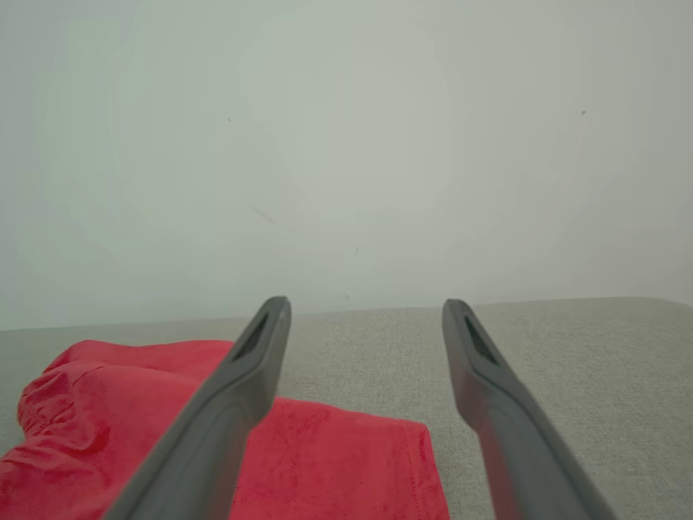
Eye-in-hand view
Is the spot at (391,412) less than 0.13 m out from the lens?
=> no
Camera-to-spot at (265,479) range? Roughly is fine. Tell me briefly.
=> The depth is 0.21 m.
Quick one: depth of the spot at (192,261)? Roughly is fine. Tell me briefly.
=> It's about 0.74 m away.
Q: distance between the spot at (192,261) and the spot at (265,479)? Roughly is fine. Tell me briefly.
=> My estimate is 0.60 m.
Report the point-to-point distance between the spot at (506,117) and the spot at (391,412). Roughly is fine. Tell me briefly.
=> About 0.48 m apart.
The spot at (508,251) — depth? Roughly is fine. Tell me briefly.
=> That's 0.65 m.
